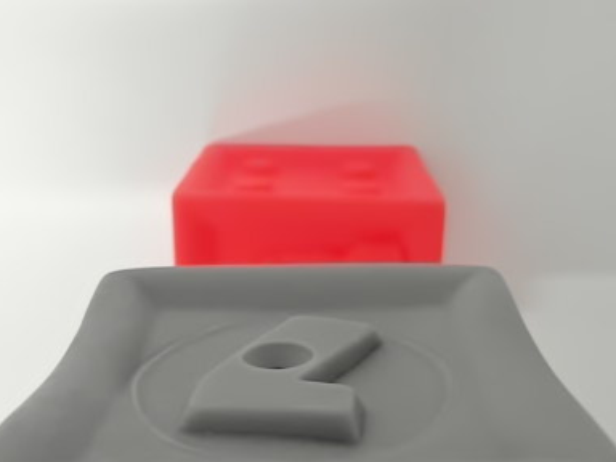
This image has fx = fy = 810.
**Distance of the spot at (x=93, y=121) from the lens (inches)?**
around 8.1 in

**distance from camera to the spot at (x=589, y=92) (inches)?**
around 8.0 in

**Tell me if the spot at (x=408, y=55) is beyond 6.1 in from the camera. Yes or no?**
yes

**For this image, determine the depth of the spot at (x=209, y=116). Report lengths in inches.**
around 8.1 in

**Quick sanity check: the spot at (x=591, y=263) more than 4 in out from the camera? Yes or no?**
yes

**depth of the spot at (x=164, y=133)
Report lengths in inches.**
around 8.2 in

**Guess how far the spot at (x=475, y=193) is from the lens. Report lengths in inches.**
around 8.3 in

